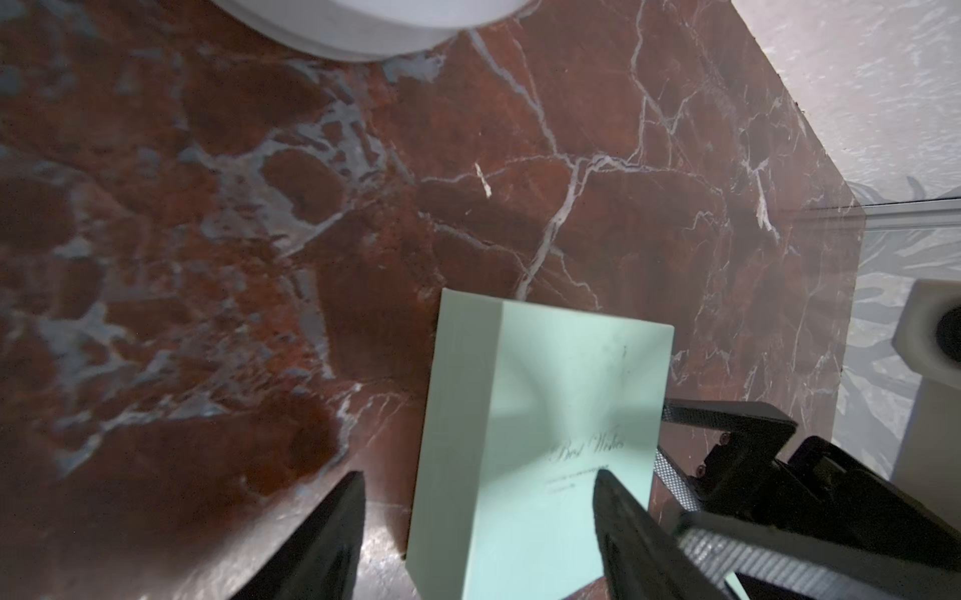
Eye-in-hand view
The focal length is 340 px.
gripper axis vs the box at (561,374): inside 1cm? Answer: No.
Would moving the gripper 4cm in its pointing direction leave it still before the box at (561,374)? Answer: No.
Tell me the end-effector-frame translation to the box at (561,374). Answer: Right by 2.5cm / up by 2.2cm / forward by 1.9cm.
